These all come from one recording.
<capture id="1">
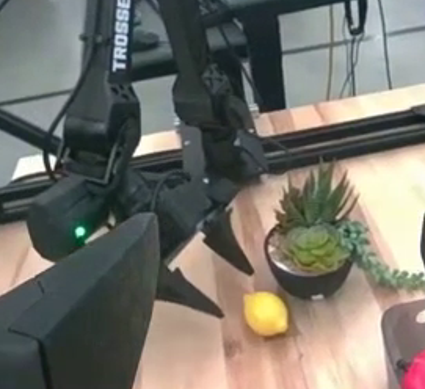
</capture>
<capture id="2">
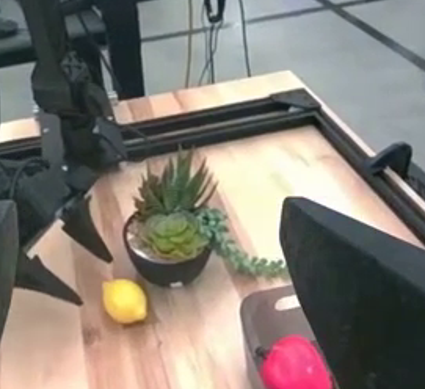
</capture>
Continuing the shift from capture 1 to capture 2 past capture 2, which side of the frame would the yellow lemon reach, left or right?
Left

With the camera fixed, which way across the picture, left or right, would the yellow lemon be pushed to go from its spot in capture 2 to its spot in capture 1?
Right

